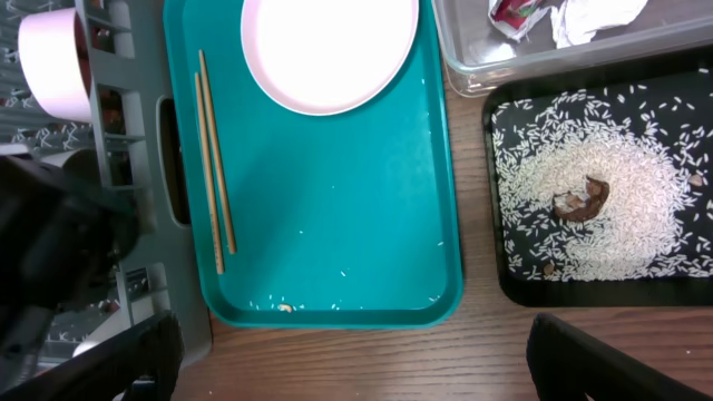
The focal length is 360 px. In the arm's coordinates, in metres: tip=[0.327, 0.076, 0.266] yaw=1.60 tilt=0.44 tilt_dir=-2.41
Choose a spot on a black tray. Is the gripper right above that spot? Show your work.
Black tray: pixel (670, 291)
Spot straight below the gripper: (434, 210)
Offset right in the picture: about 0.193 m
Offset up in the picture: about -0.058 m
Picture right, in the arm's axes = (cos(yaw), sin(yaw)) = (cos(1.60), sin(1.60)) = (-0.029, 1.000)
Picture up, in the arm's axes = (-sin(yaw), cos(yaw)) = (-1.000, -0.029)
Move = offset right * picture right + offset up * picture up = 0.193 * (-0.029, 1.000) + (-0.058) * (-1.000, -0.029) = (0.052, 0.195) m
Goal = tip + move = (0.327, 0.076) + (0.052, 0.195) = (0.379, 0.271) m
Length of the move = sqrt(0.052^2 + 0.195^2) = 0.202 m
Lined up (within 0.02 m)? 0.202 >= 0.02, so no
